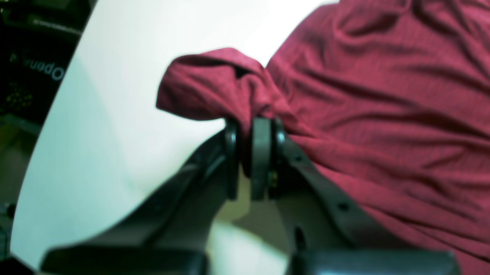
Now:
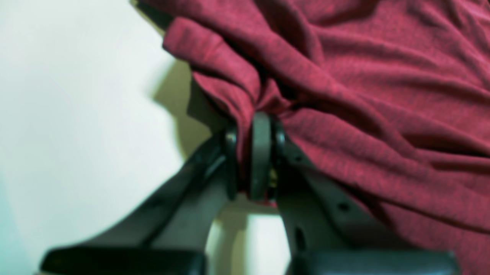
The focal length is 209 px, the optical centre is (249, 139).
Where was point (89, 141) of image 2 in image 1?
[166, 120]
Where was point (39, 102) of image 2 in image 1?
[140, 99]
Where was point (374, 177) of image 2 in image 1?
[346, 144]
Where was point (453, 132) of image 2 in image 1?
[419, 112]
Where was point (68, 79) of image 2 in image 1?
[155, 86]
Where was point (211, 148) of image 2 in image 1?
on the gripper
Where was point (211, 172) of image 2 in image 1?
on the gripper
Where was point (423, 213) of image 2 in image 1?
[386, 171]
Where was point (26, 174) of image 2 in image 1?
[135, 138]
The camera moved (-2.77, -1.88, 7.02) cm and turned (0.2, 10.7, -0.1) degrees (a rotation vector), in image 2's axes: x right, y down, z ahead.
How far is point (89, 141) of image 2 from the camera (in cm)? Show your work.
Match in image 1: (166, 120)
Lens distortion: small
Corrected for the turn = (166, 120) rotated by (-0.2, -10.7, 0.1) degrees = (117, 119)
Disparity in x = 117 - 89 = 28 px
Pixels from centre = 117 - 249 = -132 px
Depth = (focal length × move right - pixels from centre × move ahead) / disparity = (209 × (-2.77) - (-132) × 7.02) / 28 = (-578.93 - (-926.64)) / 28 = 347.71 / 28 = 12.4 cm
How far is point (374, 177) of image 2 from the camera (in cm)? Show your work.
Match in image 1: (346, 144)
Lens distortion: small
Corrected for the turn = (346, 144) rotated by (-0.2, -10.7, 0.1) degrees = (302, 145)
Disparity in x = 302 - 374 = -72 px
Pixels from centre = 302 - 249 = 53 px
Depth = (focal length × move right - pixels from centre × move ahead) / disparity = (209 × (-2.77) - 53 × 7.02) / (-72) = (-578.93 - 372.06) / (-72) = -950.99 / (-72) = 13.2 cm
